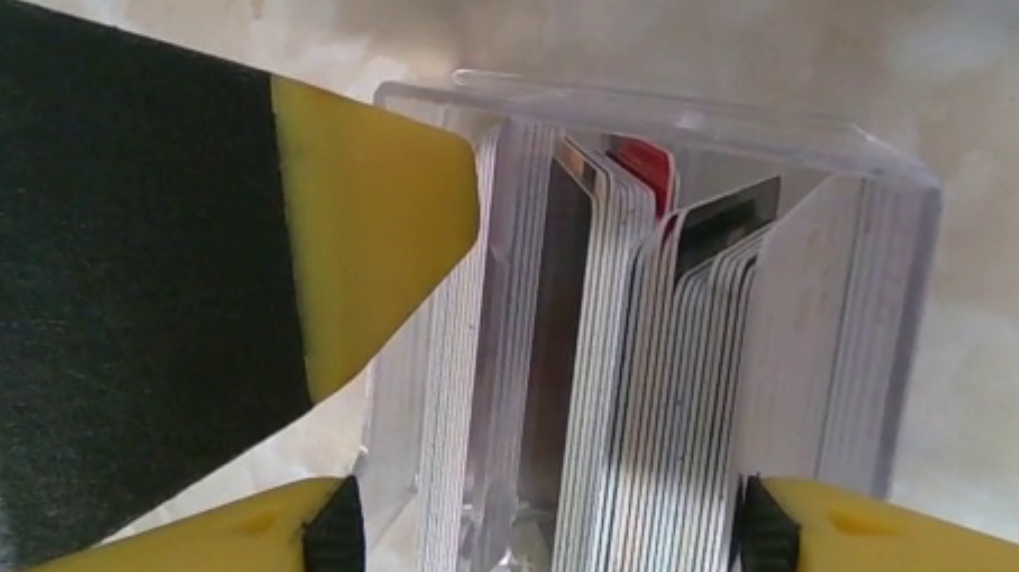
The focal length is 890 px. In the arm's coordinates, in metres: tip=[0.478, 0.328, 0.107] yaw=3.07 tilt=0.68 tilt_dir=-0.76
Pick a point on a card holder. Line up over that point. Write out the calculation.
Card holder: pixel (678, 312)
Spot straight below the gripper: (653, 452)
Offset right in the picture ≈ 0.004 m
Offset up in the picture ≈ 0.019 m
Picture right, in the arm's axes = (cos(yaw), sin(yaw)) = (cos(3.07), sin(3.07)) = (-0.997, 0.072)
Picture up, in the arm's axes = (-sin(yaw), cos(yaw)) = (-0.072, -0.997)
Move = offset right × picture right + offset up × picture up = 0.004 × (-0.997, 0.072) + 0.019 × (-0.072, -0.997) = (-0.005, -0.019) m
Goal = tip + move = (0.478, 0.328) + (-0.005, -0.019) = (0.473, 0.309) m
Distance to move = √((-0.005)² + (-0.019)²) = 0.01965 m
Lined up before the move (within 0.02 m)? 0.01965 < 0.02, so yes
